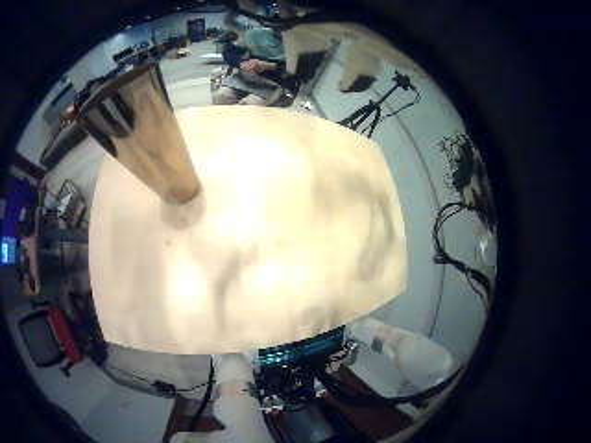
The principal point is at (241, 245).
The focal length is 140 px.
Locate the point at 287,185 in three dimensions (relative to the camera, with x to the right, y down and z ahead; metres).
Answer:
(0.116, -0.162, 0.342)

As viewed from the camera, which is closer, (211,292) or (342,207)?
(211,292)

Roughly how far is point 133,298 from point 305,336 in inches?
18.59

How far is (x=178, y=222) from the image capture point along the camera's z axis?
12.03 inches

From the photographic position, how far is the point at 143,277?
28.8 cm

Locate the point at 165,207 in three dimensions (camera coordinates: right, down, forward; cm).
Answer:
(-19.2, -9.4, 30.3)

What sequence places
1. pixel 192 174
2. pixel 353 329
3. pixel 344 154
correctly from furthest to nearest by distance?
pixel 344 154 > pixel 353 329 > pixel 192 174

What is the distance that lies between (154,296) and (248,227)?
285 millimetres

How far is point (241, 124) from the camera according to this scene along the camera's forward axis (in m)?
0.341

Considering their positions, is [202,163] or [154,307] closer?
[154,307]

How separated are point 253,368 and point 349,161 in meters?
0.781

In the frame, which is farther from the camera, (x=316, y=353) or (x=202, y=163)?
(x=316, y=353)

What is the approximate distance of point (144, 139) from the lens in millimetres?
107

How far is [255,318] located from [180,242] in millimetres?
256

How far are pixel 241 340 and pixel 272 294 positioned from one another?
0.472ft

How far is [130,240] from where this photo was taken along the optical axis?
288 millimetres

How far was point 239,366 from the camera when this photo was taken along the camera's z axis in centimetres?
27.3

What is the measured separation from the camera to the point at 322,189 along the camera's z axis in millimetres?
354

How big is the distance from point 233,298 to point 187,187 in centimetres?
26.5

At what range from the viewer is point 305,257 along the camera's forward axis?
1.100 feet

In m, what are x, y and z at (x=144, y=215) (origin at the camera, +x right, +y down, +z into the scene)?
(-0.247, -0.077, 0.296)

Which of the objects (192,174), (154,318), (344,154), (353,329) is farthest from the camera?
(344,154)

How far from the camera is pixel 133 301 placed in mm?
280
